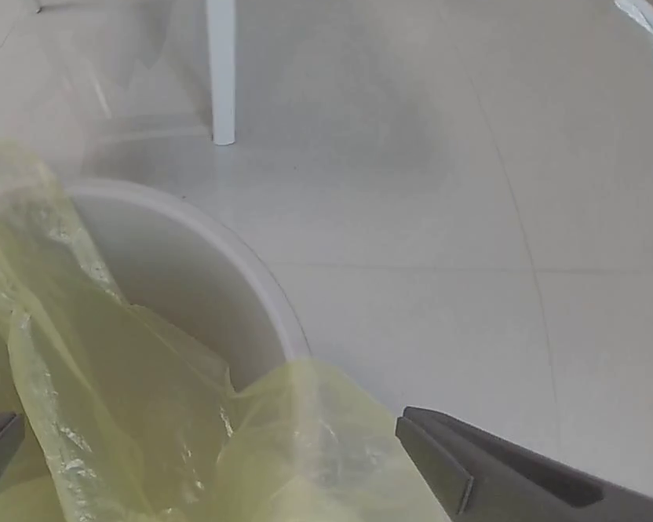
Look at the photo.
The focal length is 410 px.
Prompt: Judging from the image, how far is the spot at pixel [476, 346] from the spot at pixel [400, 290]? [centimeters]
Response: Roughly 10.4 centimeters

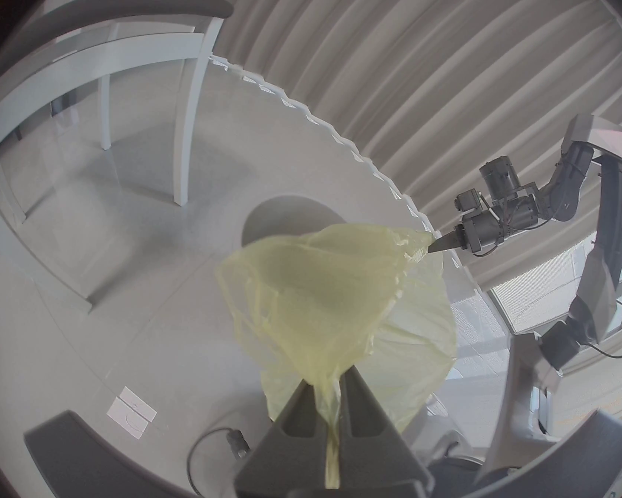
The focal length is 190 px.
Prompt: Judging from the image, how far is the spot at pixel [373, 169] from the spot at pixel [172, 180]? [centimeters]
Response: Roughly 116.6 centimeters

